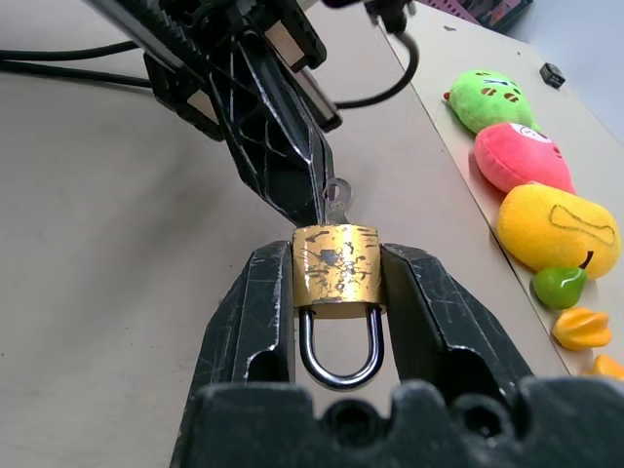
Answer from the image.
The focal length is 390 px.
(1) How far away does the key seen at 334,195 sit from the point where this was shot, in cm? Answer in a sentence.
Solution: The key seen at 334,195 appears at a camera distance of 12.5 cm.
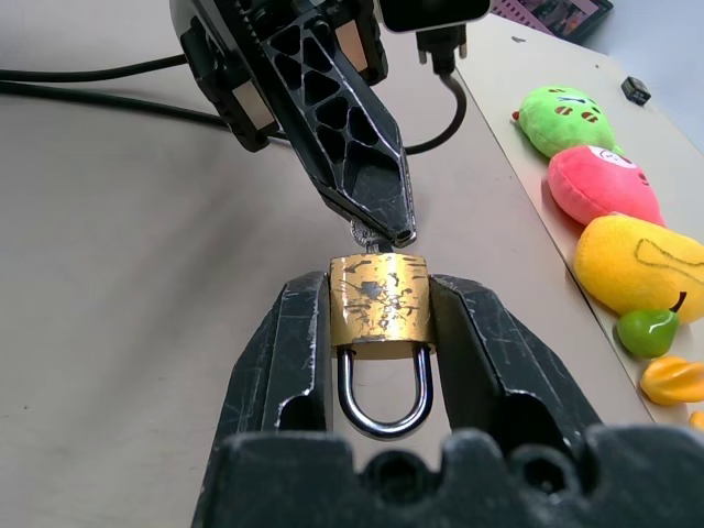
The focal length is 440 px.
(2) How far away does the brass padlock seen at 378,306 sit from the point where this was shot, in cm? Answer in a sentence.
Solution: The brass padlock seen at 378,306 appears at a camera distance of 9.5 cm.
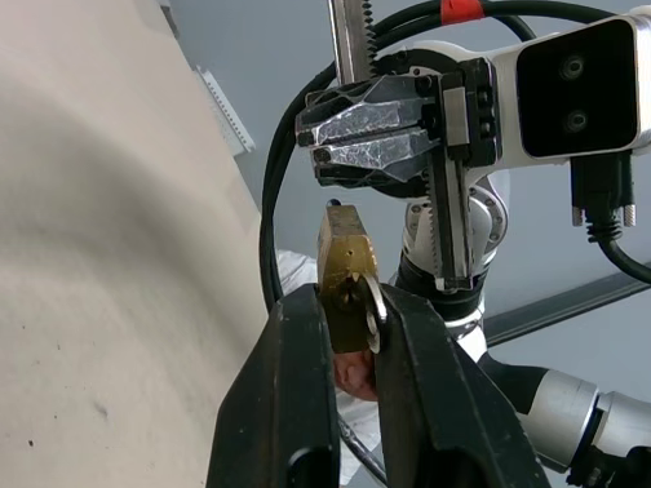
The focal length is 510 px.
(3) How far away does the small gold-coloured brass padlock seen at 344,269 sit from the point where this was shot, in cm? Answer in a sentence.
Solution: The small gold-coloured brass padlock seen at 344,269 appears at a camera distance of 10.6 cm.
